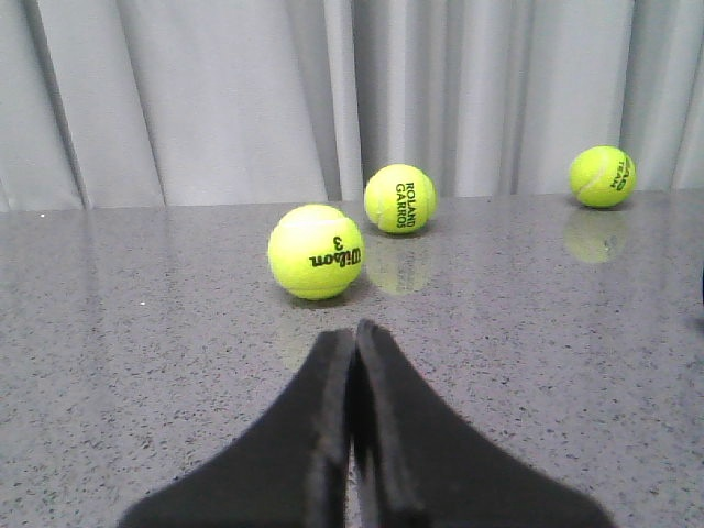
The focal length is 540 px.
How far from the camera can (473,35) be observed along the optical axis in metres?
0.607

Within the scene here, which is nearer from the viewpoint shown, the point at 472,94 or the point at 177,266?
the point at 177,266

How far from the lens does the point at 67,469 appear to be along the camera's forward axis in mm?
241

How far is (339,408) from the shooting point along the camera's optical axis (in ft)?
0.279

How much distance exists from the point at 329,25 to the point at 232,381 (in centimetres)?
43.4

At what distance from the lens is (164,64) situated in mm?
610

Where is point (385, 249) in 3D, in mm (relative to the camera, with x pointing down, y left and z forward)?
(9, -30, 497)

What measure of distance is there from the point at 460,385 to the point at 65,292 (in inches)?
12.65

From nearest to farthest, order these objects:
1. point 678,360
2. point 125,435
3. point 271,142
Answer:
point 125,435, point 678,360, point 271,142

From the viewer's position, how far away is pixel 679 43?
603 millimetres

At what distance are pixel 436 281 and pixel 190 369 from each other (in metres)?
0.197

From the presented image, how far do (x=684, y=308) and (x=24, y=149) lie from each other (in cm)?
67.6

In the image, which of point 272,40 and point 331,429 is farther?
point 272,40

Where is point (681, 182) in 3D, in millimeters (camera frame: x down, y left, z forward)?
(-70, -399, 661)

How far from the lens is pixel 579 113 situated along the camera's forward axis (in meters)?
0.639

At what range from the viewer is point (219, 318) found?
37.4 centimetres

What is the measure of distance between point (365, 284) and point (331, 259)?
0.220 feet

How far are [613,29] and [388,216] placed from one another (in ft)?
1.117

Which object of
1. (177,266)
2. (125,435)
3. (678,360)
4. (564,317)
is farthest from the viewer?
(177,266)

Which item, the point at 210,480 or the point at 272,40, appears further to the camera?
the point at 272,40

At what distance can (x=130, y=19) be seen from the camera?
59.3cm

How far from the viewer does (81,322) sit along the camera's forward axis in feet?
1.238

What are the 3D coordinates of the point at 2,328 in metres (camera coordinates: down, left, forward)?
(0.061, 0.241, 0.375)
